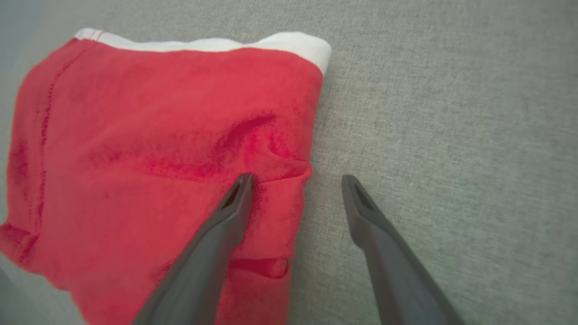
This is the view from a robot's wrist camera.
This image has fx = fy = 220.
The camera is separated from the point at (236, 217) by 0.081 m.
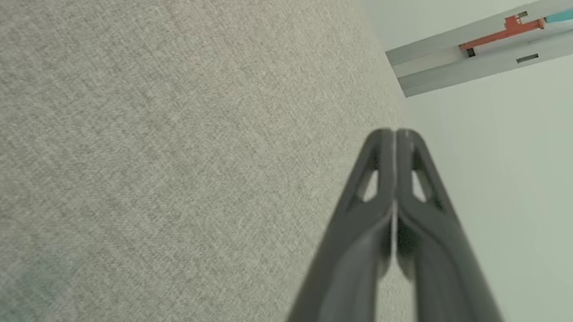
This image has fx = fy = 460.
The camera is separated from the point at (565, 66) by 0.661 m.
